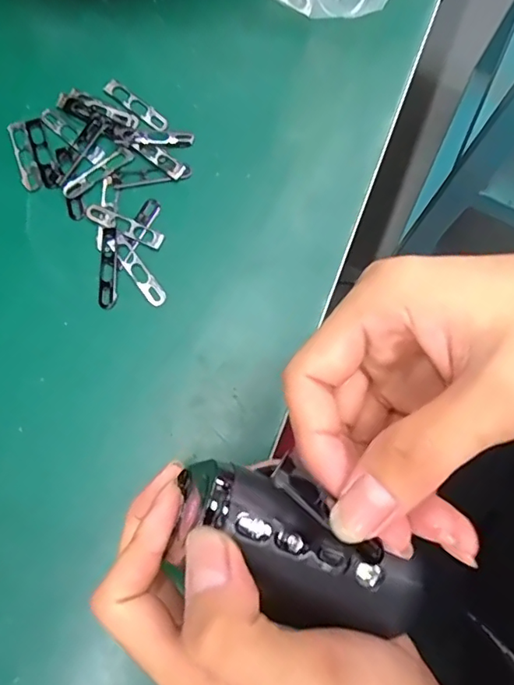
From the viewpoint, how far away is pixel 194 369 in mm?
274

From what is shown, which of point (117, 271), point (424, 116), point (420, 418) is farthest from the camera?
point (424, 116)

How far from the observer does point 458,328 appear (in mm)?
163

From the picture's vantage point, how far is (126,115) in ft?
0.994

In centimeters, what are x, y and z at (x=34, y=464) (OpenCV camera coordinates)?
(-11.0, 6.0, 26.2)

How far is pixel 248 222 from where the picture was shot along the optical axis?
0.291 meters

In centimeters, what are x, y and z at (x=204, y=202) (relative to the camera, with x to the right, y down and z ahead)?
(-2.9, -7.7, 29.3)

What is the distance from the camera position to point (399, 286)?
0.541ft

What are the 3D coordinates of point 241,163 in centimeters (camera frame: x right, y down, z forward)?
(-0.9, -10.1, 30.0)

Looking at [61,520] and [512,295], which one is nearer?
[512,295]

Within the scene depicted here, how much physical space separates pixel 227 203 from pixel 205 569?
200 mm

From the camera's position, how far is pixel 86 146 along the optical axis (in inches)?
11.71

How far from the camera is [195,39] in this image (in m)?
0.318

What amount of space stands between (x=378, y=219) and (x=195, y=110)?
3.330 ft

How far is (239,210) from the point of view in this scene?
292 mm

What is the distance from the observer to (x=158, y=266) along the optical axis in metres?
0.284

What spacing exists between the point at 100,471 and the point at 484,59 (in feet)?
3.460

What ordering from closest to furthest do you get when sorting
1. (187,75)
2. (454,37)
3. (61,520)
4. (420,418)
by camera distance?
(420,418) → (61,520) → (187,75) → (454,37)

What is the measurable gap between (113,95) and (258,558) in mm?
266

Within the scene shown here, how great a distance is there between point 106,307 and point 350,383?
14.8 cm

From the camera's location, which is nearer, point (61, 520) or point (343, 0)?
point (61, 520)

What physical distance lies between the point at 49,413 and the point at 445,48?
1456mm
